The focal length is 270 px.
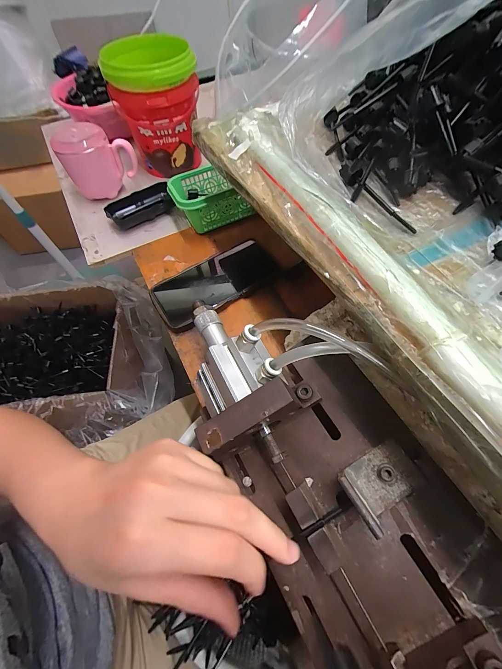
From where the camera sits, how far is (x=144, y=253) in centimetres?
40.7

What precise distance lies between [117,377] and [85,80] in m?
0.592

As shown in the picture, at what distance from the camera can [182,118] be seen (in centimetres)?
42.5

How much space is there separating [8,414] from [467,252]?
0.419 m

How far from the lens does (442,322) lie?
0.493 feet

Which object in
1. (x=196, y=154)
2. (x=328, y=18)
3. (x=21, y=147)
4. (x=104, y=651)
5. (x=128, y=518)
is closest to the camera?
(x=128, y=518)

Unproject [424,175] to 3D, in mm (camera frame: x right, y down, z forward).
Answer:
(145, -133, 231)

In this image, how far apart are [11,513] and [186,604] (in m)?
0.263

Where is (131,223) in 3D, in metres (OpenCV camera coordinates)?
(-0.189, -0.175, 0.433)

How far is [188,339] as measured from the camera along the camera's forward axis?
0.330 metres

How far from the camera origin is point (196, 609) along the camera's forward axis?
14.9cm

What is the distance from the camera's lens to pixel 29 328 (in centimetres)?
73.4

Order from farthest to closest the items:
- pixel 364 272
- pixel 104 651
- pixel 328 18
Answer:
pixel 328 18, pixel 104 651, pixel 364 272

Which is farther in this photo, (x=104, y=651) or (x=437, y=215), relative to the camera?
(x=104, y=651)

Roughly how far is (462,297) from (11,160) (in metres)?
1.168

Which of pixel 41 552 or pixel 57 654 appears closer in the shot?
pixel 57 654

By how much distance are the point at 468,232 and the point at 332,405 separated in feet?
0.552

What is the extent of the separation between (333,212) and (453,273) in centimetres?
9.3

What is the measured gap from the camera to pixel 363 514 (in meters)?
0.162

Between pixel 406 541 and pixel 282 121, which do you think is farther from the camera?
pixel 282 121

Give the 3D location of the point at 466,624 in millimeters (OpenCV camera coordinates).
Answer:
(131, 177, 167)

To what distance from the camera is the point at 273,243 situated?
0.436m

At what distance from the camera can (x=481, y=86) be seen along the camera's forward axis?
224 mm
